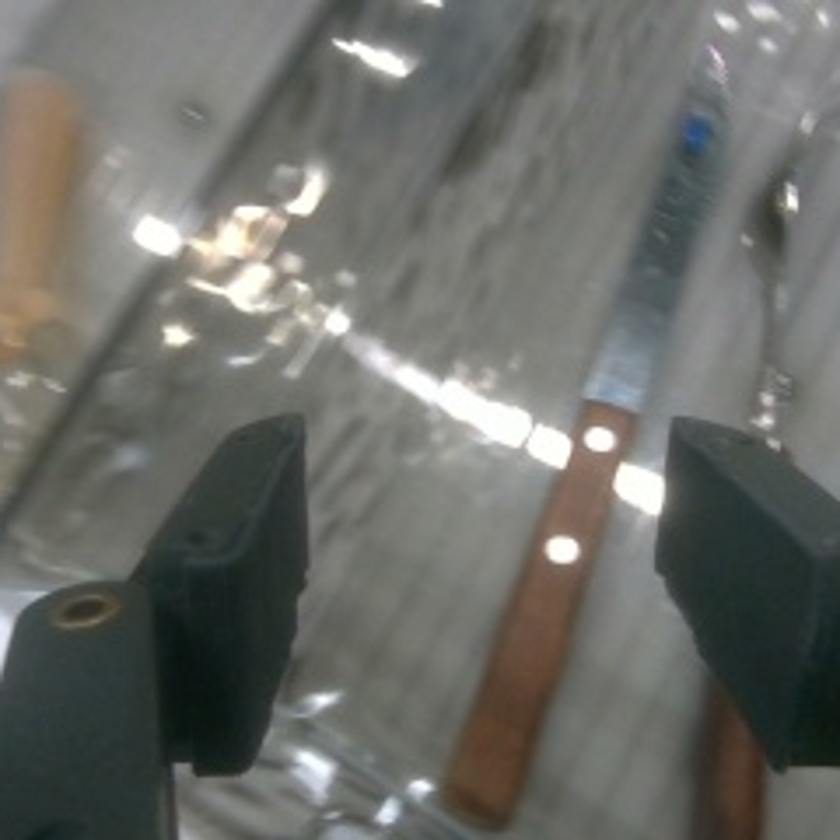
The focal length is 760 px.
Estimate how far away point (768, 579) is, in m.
0.075
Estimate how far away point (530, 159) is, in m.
0.182
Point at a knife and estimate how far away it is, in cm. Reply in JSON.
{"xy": [526, 656], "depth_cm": 17.0}
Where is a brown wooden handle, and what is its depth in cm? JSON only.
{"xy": [484, 771], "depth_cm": 16.2}
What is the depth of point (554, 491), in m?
0.188
